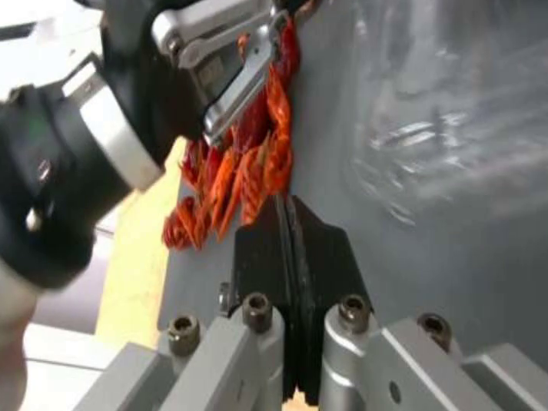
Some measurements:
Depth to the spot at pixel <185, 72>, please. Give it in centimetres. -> approx. 14.5 cm
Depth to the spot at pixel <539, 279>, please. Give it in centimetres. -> approx. 11.7 cm
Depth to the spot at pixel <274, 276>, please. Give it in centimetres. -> approx. 10.1 cm
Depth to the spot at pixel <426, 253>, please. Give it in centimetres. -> approx. 15.0 cm
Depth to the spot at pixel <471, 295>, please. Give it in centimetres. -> approx. 13.3 cm
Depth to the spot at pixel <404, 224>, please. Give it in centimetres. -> approx. 16.1 cm
